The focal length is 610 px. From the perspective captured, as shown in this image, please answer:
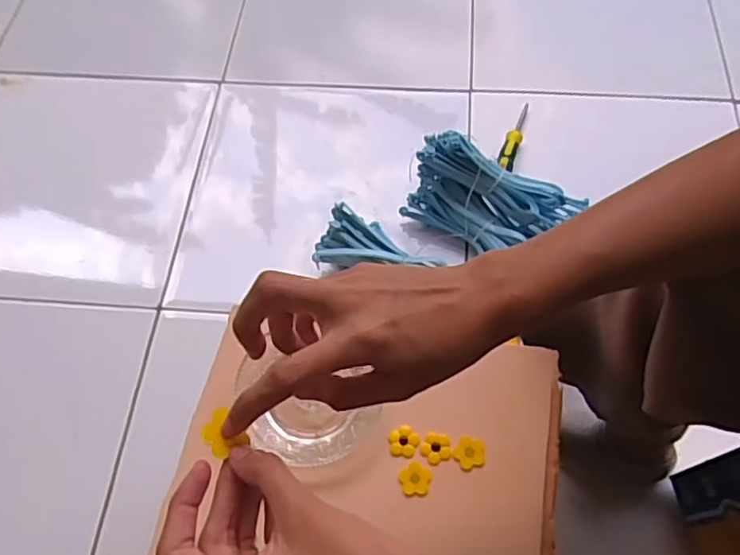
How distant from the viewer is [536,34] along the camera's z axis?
1184 millimetres

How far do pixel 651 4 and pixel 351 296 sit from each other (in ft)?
3.811

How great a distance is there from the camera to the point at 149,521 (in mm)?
637

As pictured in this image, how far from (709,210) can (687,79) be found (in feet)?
3.712

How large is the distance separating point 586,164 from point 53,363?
78.0cm

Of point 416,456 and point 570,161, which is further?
point 570,161

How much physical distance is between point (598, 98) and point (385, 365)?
759 millimetres

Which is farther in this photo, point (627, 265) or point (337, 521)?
point (627, 265)

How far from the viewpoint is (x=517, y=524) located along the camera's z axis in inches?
17.40

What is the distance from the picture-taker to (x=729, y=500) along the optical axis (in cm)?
53.5

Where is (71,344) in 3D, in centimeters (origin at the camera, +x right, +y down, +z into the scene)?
(-37.9, 8.5, 78.6)

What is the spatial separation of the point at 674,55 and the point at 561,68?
0.755 feet

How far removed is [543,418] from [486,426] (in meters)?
0.044

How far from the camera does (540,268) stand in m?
0.313

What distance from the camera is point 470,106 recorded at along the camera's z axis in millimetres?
926

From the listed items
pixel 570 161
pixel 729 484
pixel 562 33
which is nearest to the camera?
pixel 729 484

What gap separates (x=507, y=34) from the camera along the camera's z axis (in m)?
1.171

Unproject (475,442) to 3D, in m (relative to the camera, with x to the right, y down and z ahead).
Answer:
(0.081, 0.126, 0.465)

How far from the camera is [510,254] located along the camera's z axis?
322mm

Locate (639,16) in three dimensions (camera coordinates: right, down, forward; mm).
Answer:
(523, -506, 1178)

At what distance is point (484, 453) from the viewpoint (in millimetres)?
463

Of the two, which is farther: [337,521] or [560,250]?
[560,250]

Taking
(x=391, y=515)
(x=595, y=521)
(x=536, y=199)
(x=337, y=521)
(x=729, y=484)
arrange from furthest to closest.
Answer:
(x=536, y=199) → (x=595, y=521) → (x=729, y=484) → (x=391, y=515) → (x=337, y=521)
